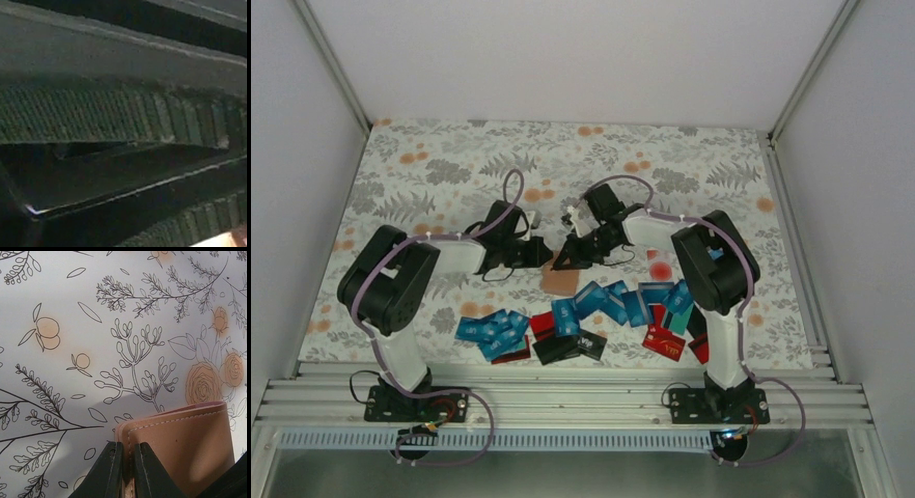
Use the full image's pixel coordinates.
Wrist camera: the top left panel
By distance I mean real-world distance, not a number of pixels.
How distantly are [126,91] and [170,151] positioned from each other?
0.030m

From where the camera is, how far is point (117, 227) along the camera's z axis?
91 mm

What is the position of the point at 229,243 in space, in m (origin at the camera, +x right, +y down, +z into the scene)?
(0.020, 0.023, 0.104)

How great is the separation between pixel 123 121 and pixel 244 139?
0.054 feet

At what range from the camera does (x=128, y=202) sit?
0.093 meters

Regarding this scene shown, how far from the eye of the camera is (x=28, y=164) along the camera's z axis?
0.339 feet

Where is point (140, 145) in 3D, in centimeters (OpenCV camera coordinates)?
(0.3, 0.4, 10.4)

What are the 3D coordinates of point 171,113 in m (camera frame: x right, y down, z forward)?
(0.006, -0.001, 0.071)

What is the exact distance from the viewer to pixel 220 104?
0.070 m

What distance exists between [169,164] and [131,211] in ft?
0.034

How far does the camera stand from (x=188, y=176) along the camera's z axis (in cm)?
8.9

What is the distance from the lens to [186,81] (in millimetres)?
70

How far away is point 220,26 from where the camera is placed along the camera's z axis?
8.1 centimetres

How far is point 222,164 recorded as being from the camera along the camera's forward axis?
8.7 centimetres

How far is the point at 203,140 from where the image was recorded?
0.243ft
